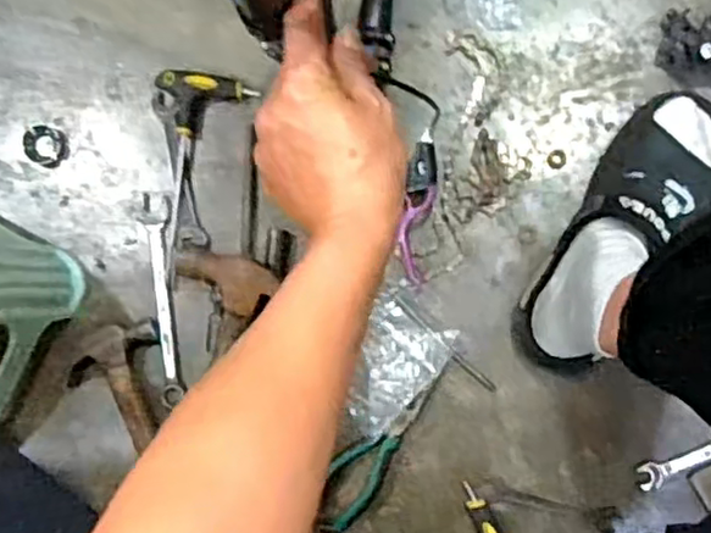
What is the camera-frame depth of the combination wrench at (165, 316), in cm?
78.9
